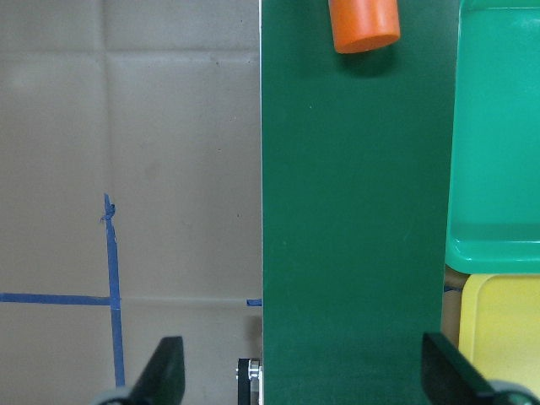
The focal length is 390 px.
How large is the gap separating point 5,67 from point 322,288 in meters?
0.367

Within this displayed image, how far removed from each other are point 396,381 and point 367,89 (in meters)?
0.242

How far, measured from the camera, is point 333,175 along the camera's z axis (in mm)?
304

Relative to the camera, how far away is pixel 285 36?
0.955 ft

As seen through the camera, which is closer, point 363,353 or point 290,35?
point 290,35

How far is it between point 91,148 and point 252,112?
164mm

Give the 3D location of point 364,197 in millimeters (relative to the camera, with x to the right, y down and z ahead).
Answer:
(71, -2, 306)

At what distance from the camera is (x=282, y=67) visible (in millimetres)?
294

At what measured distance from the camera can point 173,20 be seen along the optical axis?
1.196 ft

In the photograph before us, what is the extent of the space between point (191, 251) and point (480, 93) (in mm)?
317

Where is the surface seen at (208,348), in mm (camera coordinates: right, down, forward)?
(-70, 156, 410)

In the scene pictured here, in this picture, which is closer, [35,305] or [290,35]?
[290,35]

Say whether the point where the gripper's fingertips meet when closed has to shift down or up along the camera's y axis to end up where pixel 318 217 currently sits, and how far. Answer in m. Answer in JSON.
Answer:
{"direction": "up", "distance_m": 0.046}

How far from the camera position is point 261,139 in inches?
11.85

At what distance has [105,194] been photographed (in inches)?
15.39

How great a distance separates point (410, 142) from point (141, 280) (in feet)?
0.959

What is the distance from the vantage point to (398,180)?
30.3cm

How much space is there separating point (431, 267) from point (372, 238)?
54 millimetres

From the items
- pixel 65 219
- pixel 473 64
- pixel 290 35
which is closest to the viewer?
pixel 290 35

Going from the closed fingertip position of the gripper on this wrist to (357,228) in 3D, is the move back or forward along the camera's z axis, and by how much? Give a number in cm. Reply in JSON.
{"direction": "forward", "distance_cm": 15.1}

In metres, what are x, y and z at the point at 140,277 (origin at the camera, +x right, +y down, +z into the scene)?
(-0.139, 0.080, 0.402)

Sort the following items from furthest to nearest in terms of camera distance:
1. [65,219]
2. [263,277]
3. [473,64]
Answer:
[65,219]
[473,64]
[263,277]

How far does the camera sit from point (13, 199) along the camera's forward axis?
1.296ft

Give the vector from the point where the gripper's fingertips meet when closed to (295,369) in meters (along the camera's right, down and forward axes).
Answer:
(0.007, 0.082, 0.168)

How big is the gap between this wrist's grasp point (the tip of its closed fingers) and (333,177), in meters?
0.168

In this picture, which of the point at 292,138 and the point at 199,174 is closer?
the point at 292,138

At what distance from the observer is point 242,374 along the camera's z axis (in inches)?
14.34
